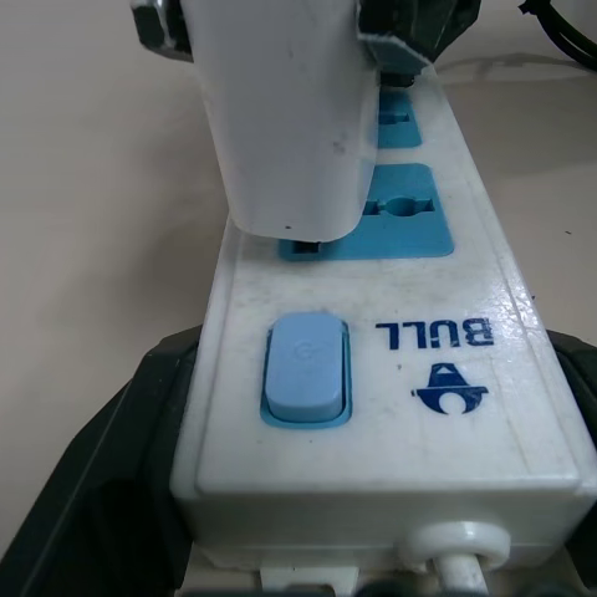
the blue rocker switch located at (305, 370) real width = 0.011 m
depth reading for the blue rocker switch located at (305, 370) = 0.066 m
